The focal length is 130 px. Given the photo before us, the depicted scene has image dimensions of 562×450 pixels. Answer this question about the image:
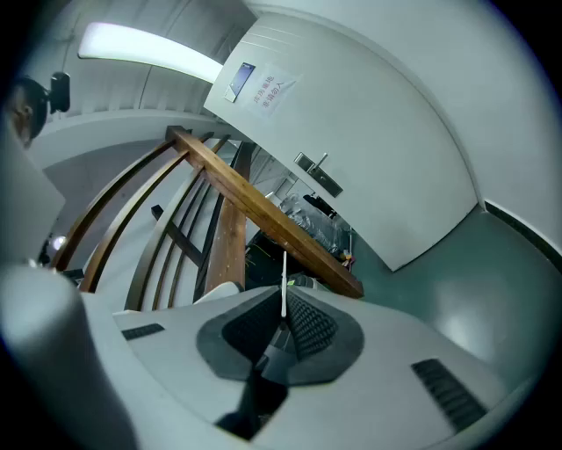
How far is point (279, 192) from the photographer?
4836 millimetres

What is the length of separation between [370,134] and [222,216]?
3.360 feet

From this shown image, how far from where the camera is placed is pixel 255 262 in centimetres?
129.2

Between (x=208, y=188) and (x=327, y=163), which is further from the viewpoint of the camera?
(x=208, y=188)

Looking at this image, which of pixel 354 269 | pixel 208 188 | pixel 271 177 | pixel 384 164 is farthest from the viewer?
pixel 271 177

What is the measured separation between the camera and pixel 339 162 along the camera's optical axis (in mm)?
687

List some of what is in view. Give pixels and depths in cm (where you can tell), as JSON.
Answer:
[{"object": "thin silver key", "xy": [284, 281]}, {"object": "lock plate", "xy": [318, 177], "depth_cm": 76.9}]

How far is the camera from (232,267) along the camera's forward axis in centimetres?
67.1

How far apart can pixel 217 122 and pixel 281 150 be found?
1305mm

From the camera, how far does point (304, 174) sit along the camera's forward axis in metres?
0.793

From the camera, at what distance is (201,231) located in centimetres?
207.6

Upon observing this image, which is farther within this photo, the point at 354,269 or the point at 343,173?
the point at 354,269

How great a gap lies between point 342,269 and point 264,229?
28.20 inches

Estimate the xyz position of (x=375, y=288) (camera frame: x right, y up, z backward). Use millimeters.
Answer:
(795, -564, -926)

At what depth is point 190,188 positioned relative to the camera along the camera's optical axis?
0.728 metres

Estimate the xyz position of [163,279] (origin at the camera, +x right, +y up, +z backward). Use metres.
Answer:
(-1.558, -0.756, -1.324)

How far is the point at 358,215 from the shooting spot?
2.587 ft

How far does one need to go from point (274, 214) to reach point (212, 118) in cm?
157.3
